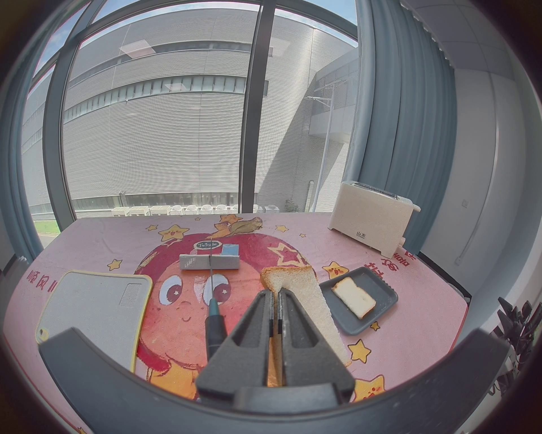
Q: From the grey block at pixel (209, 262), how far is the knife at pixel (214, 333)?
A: Roughly 16.5 cm.
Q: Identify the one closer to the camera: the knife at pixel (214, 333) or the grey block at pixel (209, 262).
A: the knife
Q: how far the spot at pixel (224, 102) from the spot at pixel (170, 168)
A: 45.1 cm
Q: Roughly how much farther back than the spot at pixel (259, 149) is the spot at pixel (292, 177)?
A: That's about 11.6 cm.
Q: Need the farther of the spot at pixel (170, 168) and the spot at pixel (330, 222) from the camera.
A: The spot at pixel (170, 168) is deeper.
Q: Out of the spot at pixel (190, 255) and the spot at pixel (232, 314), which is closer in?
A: The spot at pixel (232, 314) is closest.
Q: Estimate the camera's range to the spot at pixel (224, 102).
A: That's 61.2 cm.
